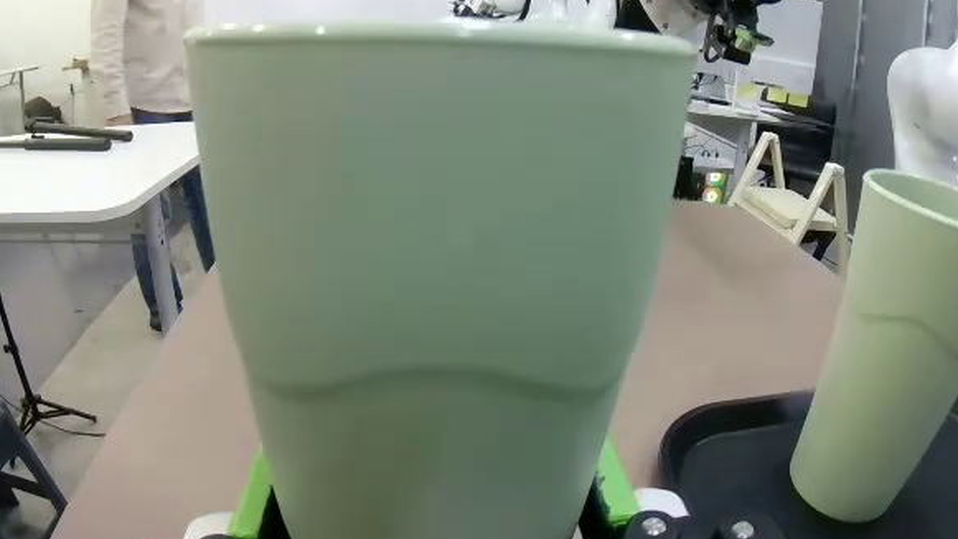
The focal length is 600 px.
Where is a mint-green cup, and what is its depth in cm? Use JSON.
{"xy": [429, 315], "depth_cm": 6.9}
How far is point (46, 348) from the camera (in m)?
1.864
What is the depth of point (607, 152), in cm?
6.2
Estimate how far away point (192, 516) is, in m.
0.237
